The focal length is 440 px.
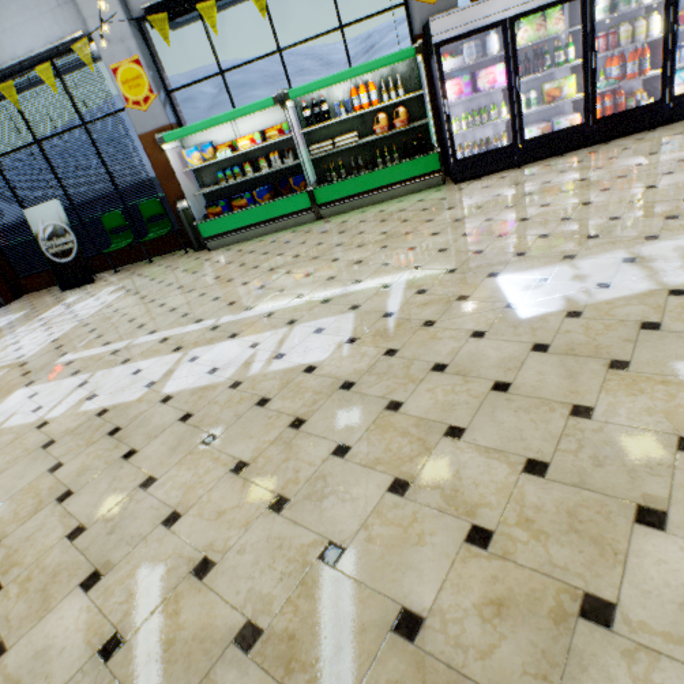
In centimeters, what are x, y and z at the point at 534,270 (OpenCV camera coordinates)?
(161, -60, 368)

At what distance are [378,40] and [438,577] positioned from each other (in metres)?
85.2

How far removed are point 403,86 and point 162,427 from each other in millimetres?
6768

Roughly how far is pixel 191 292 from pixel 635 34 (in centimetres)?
713

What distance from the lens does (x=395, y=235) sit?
5.67 m

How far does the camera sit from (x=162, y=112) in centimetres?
762

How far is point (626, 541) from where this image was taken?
5.32 feet

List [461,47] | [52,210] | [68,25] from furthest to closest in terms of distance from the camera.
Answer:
[52,210] > [68,25] > [461,47]

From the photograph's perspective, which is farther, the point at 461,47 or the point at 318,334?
the point at 461,47

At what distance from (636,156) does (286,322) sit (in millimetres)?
5025

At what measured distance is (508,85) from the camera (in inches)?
250

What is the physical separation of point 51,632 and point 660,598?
2444 mm

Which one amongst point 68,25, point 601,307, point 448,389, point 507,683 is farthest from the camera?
point 68,25

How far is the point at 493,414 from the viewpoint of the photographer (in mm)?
2363

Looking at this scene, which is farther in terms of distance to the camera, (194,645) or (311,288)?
(311,288)

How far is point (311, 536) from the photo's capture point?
6.62 ft

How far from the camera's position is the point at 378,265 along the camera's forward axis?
4.88 meters

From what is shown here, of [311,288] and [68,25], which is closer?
[311,288]

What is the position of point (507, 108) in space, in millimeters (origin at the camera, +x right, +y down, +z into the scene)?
(2598, -3684, 6876)

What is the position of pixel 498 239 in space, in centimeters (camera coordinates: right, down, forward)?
(161, -107, 453)

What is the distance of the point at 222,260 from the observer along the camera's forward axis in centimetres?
719

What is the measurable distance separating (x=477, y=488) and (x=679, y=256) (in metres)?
2.56

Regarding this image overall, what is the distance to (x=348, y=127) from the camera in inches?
299
